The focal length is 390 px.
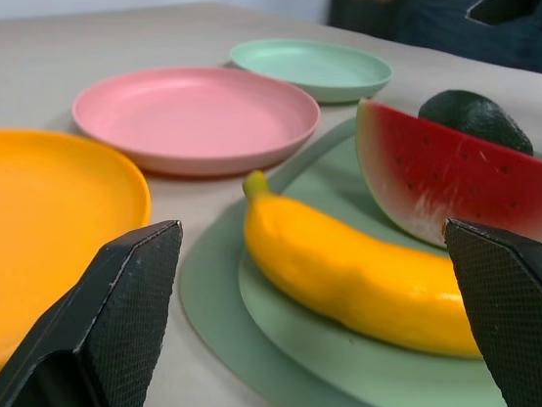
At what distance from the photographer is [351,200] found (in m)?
0.246

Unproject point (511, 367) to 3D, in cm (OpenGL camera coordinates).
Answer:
(4.6, -3.1, -7.2)

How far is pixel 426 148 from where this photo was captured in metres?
0.184

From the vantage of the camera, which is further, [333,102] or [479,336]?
[333,102]

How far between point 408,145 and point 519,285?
0.131 m

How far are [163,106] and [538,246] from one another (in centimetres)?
32.5

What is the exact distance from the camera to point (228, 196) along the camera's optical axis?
241 millimetres

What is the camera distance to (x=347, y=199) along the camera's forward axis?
24.6cm

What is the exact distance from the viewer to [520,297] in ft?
0.223

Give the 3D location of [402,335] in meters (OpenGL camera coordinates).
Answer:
(0.049, -0.050, -0.144)

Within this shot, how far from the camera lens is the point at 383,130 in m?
0.198

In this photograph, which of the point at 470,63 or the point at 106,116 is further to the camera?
the point at 470,63

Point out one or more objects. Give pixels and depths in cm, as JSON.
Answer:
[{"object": "banana", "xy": [357, 276], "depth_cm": 14.6}]

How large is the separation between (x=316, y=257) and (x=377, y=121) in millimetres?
88

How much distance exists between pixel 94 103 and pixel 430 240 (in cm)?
28.2

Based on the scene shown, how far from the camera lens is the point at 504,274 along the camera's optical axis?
0.073 m

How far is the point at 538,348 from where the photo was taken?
64 millimetres

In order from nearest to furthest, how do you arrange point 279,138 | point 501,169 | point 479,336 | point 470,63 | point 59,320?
point 59,320, point 479,336, point 501,169, point 279,138, point 470,63
